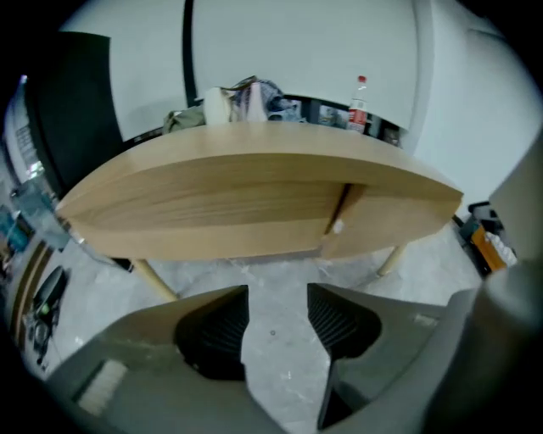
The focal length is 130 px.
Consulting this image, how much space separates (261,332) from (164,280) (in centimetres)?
42.2

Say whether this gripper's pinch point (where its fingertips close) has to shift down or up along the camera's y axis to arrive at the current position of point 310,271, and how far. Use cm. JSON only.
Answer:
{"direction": "down", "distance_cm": 15.4}

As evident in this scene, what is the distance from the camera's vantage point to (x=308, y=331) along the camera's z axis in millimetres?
310

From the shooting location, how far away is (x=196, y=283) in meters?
0.405

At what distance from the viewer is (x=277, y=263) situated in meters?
0.483

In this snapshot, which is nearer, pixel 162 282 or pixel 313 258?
pixel 162 282

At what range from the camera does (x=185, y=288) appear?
38.4 centimetres

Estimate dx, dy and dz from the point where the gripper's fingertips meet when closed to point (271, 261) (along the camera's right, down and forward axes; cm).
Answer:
(-1.5, 11.7, 37.6)

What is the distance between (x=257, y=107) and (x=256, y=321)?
0.819m

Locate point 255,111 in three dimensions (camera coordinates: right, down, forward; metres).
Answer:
(-0.080, -0.479, 0.469)

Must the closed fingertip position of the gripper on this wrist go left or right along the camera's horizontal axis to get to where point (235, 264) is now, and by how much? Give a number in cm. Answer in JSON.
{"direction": "left", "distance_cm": 15.7}

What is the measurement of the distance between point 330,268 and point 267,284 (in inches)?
10.15

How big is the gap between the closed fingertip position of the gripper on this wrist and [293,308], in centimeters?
35.5

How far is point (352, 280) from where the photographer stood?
0.429 m

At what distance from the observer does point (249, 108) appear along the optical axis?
0.479 metres

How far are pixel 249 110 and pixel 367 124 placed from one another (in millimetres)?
1292

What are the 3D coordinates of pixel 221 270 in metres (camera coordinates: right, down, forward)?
(-0.202, 0.201, 0.448)

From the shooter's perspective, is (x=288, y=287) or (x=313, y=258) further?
(x=313, y=258)

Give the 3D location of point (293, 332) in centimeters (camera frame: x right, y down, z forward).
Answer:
(5.8, 34.8, 30.8)

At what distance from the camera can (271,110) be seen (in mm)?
538

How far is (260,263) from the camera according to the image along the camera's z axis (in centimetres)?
47.9

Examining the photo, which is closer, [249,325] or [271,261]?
[249,325]

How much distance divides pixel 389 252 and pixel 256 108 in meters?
0.945

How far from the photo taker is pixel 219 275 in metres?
0.434

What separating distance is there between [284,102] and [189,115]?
1.666ft
